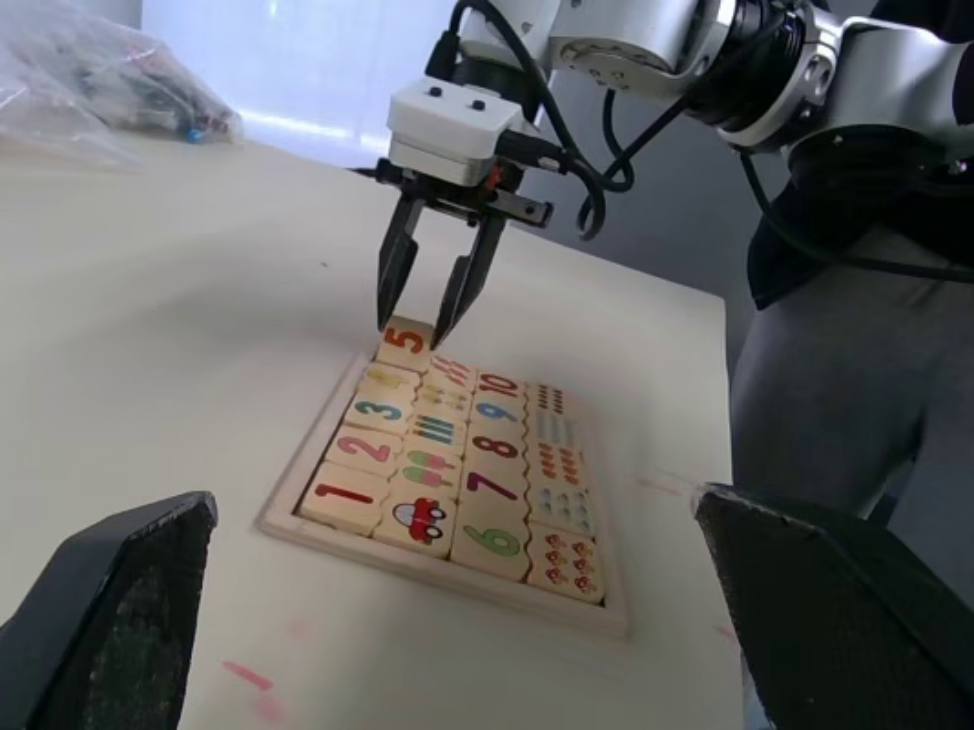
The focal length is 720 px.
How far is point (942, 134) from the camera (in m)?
0.33
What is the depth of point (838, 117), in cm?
35.0
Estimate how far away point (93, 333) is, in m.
0.32
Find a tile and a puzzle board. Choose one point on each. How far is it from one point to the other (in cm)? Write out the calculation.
Tile: pixel (343, 497), depth ≈ 26.1 cm
Puzzle board: pixel (440, 473), depth ≈ 29.5 cm
Gap in the image plane ≈ 3.8 cm
Depth gap = 29.5 - 26.1 = 3.4 cm
Straight-line distance = sqrt(gap in the image plane^2 + depth gap^2) = sqrt(3.8^2 + 3.4^2) = 5.1 cm
